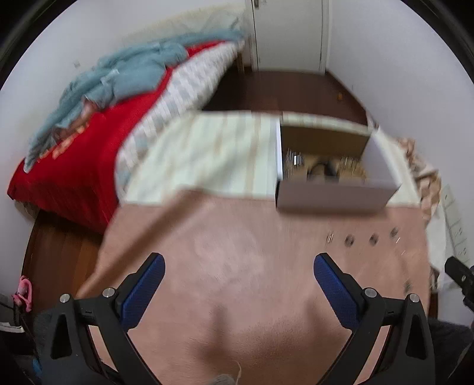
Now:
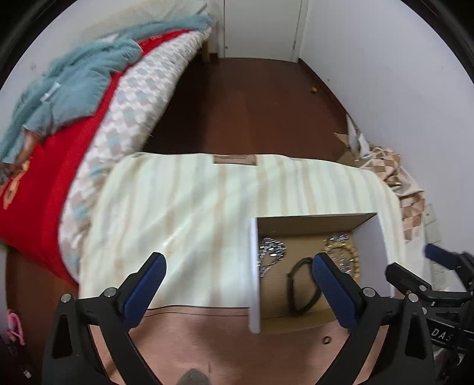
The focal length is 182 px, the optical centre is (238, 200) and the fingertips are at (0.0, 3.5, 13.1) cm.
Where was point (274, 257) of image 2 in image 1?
[296, 164]
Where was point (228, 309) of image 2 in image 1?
[259, 195]
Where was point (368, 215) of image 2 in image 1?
[367, 134]
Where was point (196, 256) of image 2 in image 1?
[236, 158]
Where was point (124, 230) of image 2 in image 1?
[179, 151]
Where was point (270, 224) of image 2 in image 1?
[291, 135]
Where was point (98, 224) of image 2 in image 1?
[155, 151]
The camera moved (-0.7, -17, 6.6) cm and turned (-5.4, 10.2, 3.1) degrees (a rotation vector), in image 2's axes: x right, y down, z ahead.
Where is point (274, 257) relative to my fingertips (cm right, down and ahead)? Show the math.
Same point in image 1: (296, 164)
Lens distortion: small
With the camera's turn undone = (296, 164) rotated by (5.4, -10.2, -3.1) degrees = (260, 145)
Parallax in y = 145 - 257 = -112 px
Pixels from centre = 145 - 200 = -55 px
Depth = (focal length * move down - pixels from centre * move ahead) / parallax = (182 * (-17) - (-55) * 6.6) / (-112) = (-3094 - (-363)) / (-112) = -2731 / (-112) = 24.4 cm
Right of the camera ≈ 5.1 cm
Down from the camera ≈ 7.9 cm
From the fingertips = (right, down, depth) - fingertips = (5.1, 7.9, 24.4) - (0.0, 3.5, 13.1) = (5.1, 4.4, 11.3) cm
If I closed now, would that point be between the fingertips? no
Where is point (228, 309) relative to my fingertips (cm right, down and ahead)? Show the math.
Same point in image 1: (259, 195)
Lens distortion: too large to triangulate
Depth ≈ 20.5 cm
Right of the camera ≈ -1.2 cm
Down from the camera ≈ 14.0 cm
From the fingertips = (right, down, depth) - fingertips = (-1.2, 14.0, 20.5) - (0.0, 3.5, 13.1) = (-1.2, 10.5, 7.4) cm
If I closed now, would that point be between the fingertips? no
